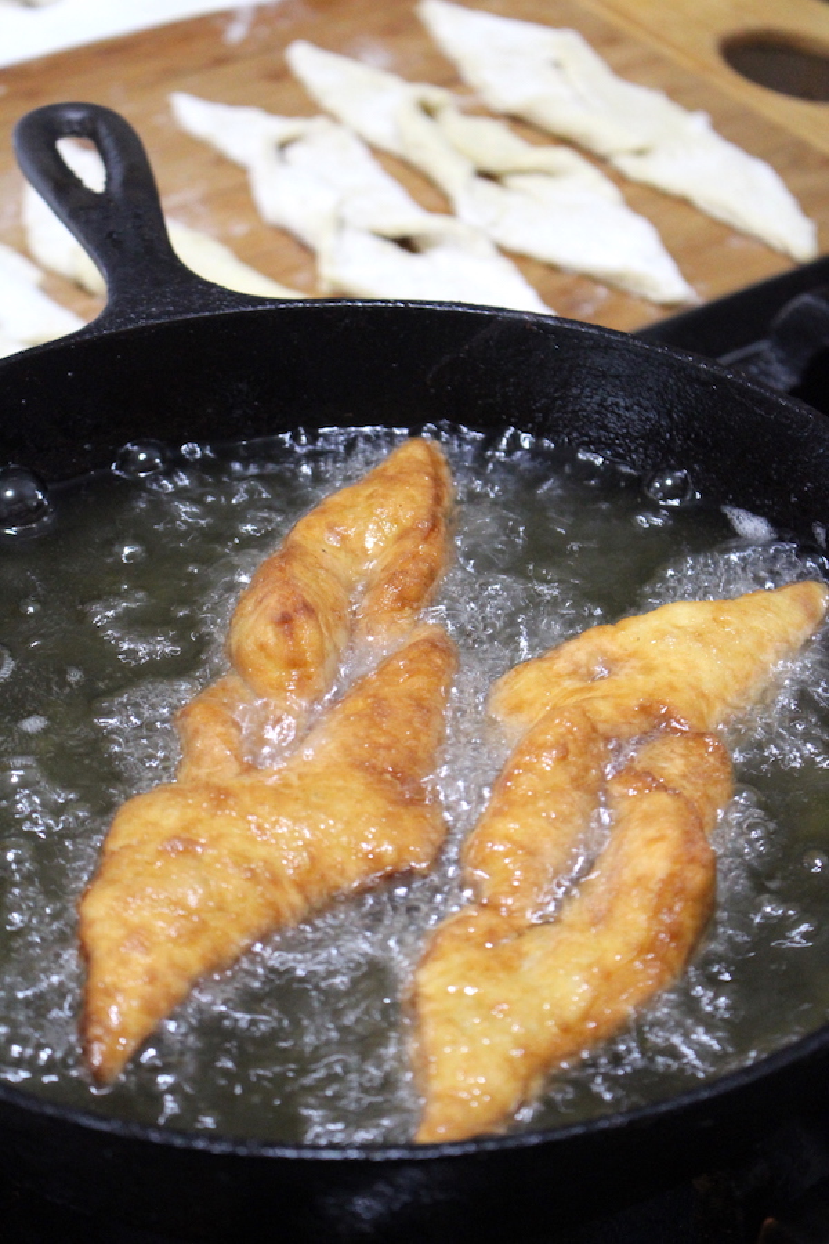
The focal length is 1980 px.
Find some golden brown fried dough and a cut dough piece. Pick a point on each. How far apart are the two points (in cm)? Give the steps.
Golden brown fried dough: pixel (300, 805), depth ≈ 35.7 cm
Cut dough piece: pixel (513, 180), depth ≈ 61.4 cm
Offset in the image plane ≈ 17.8 cm
Depth offset = 61.4 - 35.7 = 25.7 cm
Total distance = sqrt(offset in the image plane^2 + depth offset^2) = sqrt(17.8^2 + 25.7^2) = 31.3 cm
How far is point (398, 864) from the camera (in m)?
0.355
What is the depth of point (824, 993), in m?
0.350
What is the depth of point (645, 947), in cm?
34.0
